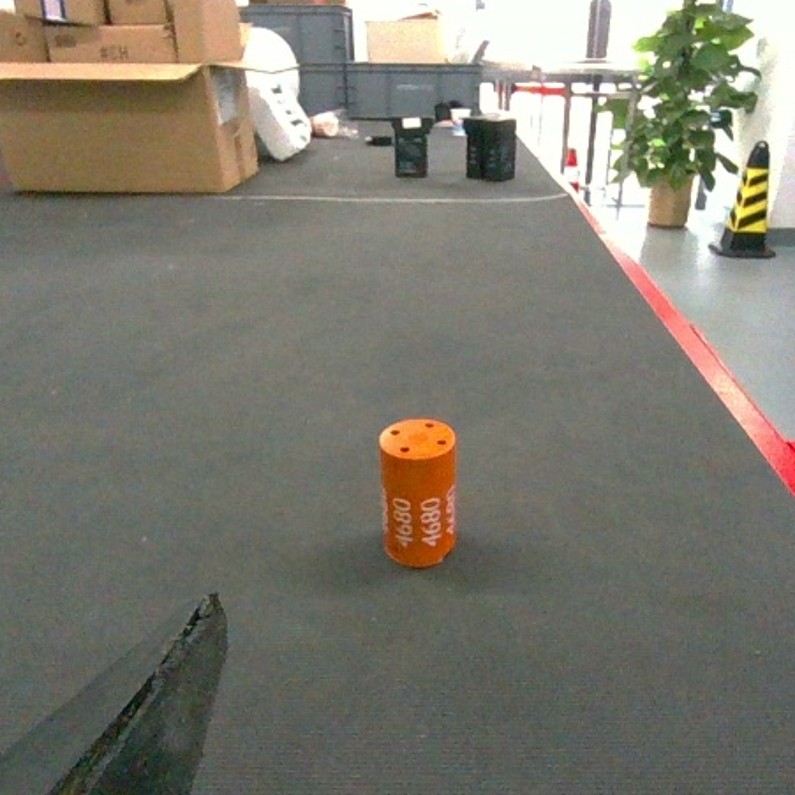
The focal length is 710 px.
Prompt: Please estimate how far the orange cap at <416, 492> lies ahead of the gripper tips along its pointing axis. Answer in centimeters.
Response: Approximately 25.2 cm.

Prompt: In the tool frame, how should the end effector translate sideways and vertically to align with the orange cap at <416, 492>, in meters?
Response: Move 0.031 m left and 0.164 m down.

